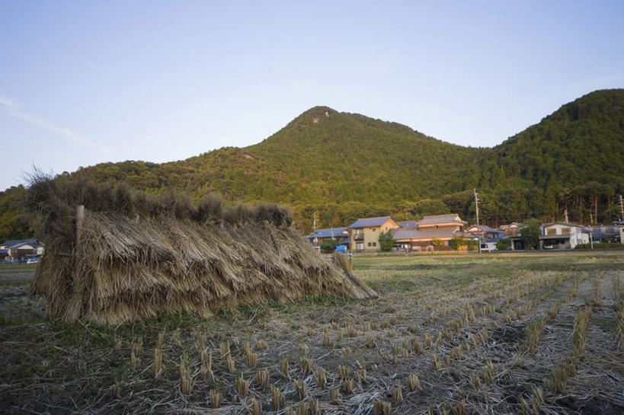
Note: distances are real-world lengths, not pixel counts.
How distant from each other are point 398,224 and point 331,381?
59944 millimetres

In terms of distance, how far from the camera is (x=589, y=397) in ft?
8.22

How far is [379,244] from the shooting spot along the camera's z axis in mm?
52219

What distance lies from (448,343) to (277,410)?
2493 millimetres

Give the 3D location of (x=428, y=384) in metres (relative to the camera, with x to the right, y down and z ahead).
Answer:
(1.01, 1.54, 2.82)

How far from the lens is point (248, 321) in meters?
5.08

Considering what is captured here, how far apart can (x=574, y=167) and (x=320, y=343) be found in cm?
7415

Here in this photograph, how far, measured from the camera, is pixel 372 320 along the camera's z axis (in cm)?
543

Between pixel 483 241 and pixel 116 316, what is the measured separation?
53511 millimetres

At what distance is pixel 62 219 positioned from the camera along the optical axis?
4.45 metres

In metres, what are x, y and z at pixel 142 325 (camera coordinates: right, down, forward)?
(-2.18, 1.52, 4.19)

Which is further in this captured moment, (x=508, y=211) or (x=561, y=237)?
(x=508, y=211)

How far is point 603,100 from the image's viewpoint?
223ft

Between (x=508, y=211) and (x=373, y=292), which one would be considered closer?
(x=373, y=292)

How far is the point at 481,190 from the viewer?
7062cm

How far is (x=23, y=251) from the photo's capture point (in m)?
45.3

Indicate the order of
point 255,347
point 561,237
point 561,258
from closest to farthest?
point 255,347 → point 561,258 → point 561,237

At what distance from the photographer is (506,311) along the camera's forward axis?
19.0 ft

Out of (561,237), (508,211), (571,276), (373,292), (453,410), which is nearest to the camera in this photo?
(453,410)

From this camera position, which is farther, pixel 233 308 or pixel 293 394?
pixel 233 308

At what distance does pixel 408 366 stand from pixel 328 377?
850 millimetres

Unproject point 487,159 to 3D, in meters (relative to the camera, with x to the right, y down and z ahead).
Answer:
(41.79, -11.45, 77.38)

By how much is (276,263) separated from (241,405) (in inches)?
151
